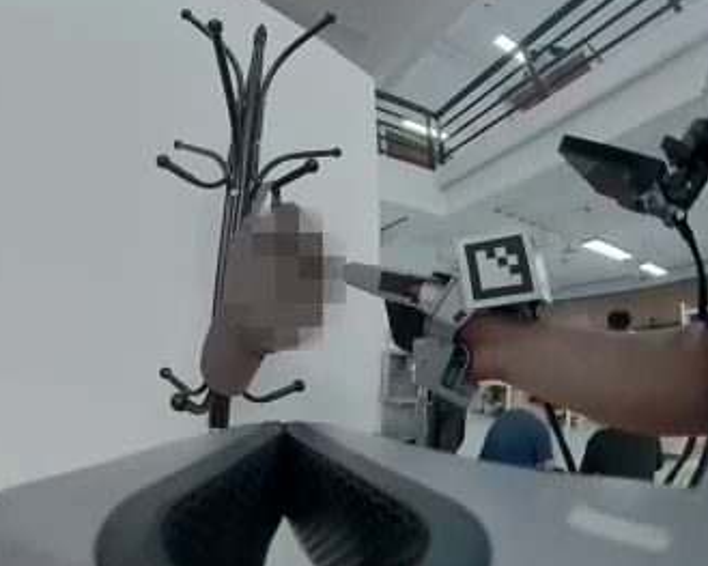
Question: Point (125, 171) is how far from the camera? Report lengths in inches.
Answer: Approx. 24.5 in.

Question: Between point (267, 166) and point (179, 20), which is further from where the shot was taken?
Answer: Point (179, 20).

Question: Point (446, 310) from point (317, 186), distance? Report lengths in inches.
Answer: Approx. 26.4 in.

Question: Compared with point (446, 310), is point (317, 186) farther from the camera? Yes or no?
Answer: Yes.

Question: I want to know how far point (97, 46) is from the camera. Report lengths in inches.
Answer: Approx. 23.3 in.

